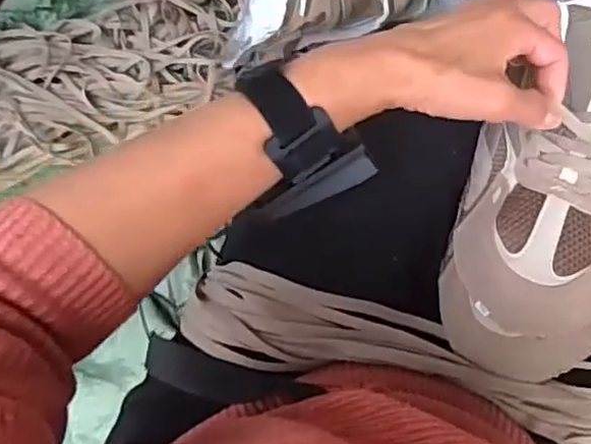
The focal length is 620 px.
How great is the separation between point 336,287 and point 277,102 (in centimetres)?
22.9

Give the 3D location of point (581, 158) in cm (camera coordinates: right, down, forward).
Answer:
(18.0, -3.9, 36.6)

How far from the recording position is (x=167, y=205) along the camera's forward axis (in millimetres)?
294

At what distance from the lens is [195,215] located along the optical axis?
30.9 cm

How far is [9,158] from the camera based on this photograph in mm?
867

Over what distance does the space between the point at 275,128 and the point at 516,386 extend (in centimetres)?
22.4

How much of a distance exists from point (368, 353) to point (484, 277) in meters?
0.090

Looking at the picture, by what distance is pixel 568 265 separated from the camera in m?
0.356

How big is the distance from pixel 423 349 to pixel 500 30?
0.211 metres

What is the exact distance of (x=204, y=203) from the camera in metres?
0.306

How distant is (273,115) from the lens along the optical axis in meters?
0.306

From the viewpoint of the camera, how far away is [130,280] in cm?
30.4

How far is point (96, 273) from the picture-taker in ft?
0.945

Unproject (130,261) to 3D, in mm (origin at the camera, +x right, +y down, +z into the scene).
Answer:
(-69, 14, 299)

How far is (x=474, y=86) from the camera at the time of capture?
0.990 ft

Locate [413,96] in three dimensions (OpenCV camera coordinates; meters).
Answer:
(0.062, -0.065, 0.311)

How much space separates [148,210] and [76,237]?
29mm
